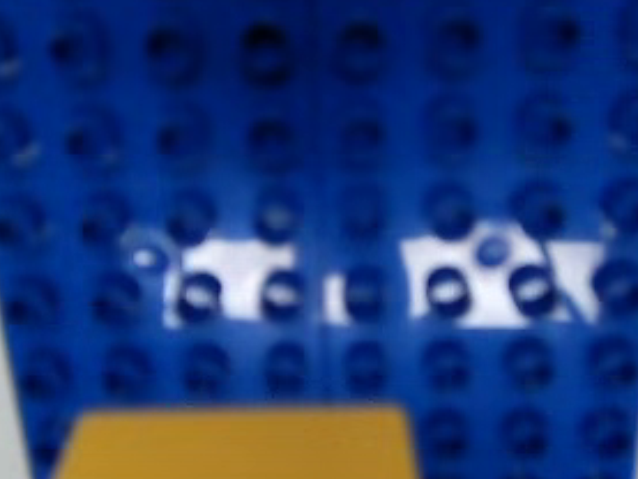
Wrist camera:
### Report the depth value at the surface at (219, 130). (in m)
0.286 metres

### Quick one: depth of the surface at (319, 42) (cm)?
28.2 centimetres

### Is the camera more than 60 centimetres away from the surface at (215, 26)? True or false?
False

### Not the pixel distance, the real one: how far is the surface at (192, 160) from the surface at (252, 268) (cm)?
1.9 centimetres

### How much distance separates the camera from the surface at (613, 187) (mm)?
292 millimetres

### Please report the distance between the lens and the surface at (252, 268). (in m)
0.295 metres

